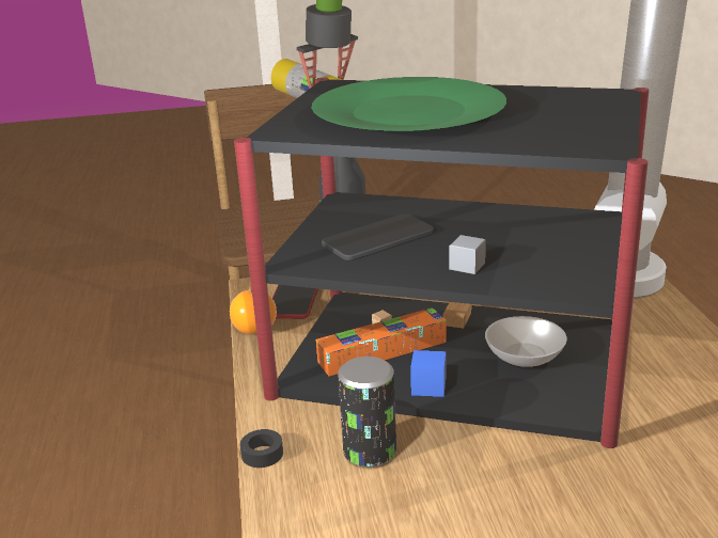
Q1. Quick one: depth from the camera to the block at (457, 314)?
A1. About 129.8 centimetres from the camera.

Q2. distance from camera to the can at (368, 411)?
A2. Its depth is about 100.2 centimetres.

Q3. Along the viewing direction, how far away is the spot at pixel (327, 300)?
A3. Maybe 142.7 centimetres.

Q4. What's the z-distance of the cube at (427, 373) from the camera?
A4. Depth: 113.1 centimetres.

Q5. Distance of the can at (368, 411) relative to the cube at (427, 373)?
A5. Roughly 15.4 centimetres in a straight line.

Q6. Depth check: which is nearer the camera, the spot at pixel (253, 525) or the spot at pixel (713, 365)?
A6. Closer: the spot at pixel (253, 525)

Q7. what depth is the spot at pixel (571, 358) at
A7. It's roughly 121.2 centimetres from the lens.

